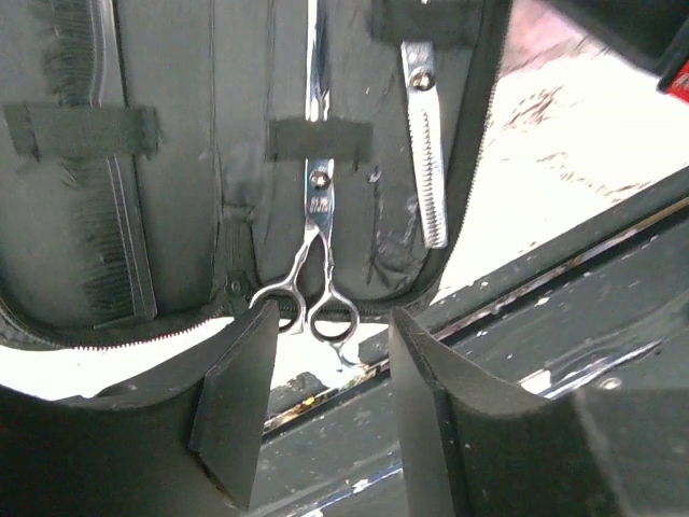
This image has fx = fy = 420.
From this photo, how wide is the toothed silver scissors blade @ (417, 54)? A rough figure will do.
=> In reality, the toothed silver scissors blade @ (417, 54) is 12 mm wide.
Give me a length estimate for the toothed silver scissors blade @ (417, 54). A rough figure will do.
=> The span of the toothed silver scissors blade @ (417, 54) along its longest direction is 85 mm.
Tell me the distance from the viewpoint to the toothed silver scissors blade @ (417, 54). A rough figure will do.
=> The camera sees the toothed silver scissors blade @ (417, 54) at a depth of 161 mm.
